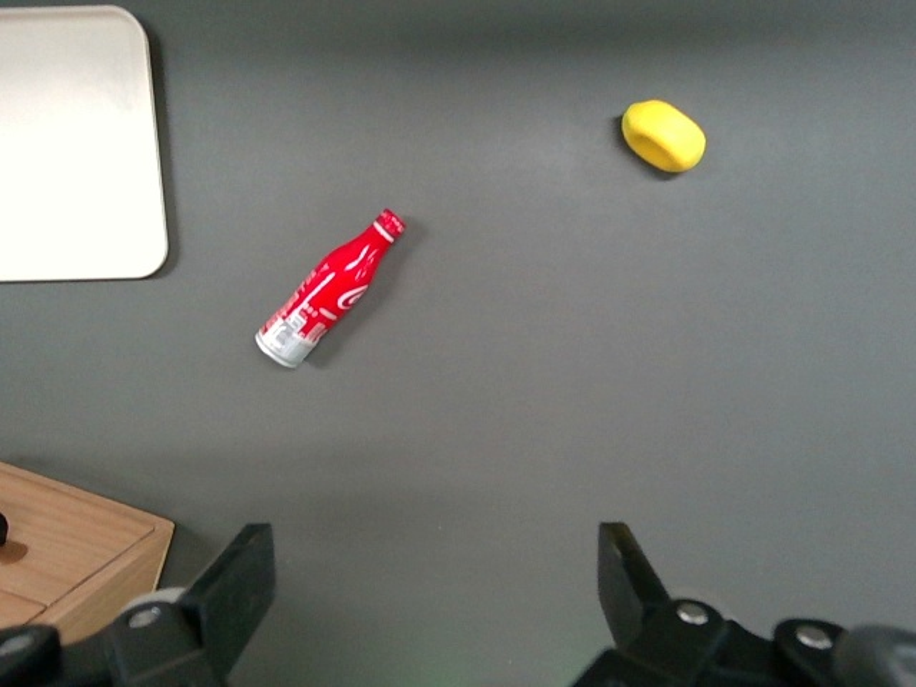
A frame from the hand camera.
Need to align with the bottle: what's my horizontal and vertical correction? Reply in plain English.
That's 11.8 centimeters left and 6.1 centimeters up.

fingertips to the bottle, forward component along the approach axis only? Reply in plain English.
The bottle: 39.3 centimeters.

